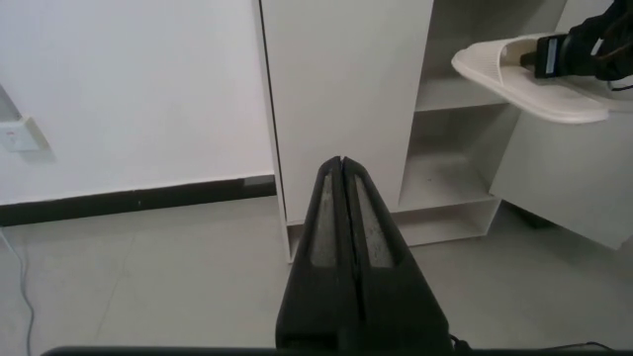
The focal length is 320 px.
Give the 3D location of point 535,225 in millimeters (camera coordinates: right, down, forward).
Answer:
(524, 106, 760)

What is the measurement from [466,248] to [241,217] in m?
0.524

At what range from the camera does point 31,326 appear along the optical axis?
0.613 m

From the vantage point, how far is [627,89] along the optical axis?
299mm

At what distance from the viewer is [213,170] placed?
0.779 m

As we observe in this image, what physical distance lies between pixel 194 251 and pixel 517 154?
2.232ft

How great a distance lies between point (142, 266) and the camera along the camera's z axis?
69.9 centimetres

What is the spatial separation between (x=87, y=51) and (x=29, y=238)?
0.476 meters

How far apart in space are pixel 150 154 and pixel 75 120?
0.154 m

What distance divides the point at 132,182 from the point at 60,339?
13.32 inches

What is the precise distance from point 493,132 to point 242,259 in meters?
0.577

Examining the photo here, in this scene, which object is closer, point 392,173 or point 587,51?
point 587,51

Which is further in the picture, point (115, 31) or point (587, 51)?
point (115, 31)

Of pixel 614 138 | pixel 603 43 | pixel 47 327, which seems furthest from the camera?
pixel 47 327

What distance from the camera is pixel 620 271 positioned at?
2.207 ft

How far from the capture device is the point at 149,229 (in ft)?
2.513

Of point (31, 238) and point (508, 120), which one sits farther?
point (31, 238)

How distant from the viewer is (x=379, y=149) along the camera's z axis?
0.540 meters

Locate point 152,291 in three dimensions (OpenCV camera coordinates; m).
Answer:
(-0.329, 0.224, 0.657)

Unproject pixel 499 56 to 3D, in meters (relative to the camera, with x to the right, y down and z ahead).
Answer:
(0.200, -0.134, 0.346)

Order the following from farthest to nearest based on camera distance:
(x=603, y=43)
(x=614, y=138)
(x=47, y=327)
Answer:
(x=47, y=327) → (x=614, y=138) → (x=603, y=43)

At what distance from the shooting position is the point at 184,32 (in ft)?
1.981

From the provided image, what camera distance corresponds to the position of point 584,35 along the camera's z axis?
0.292 metres
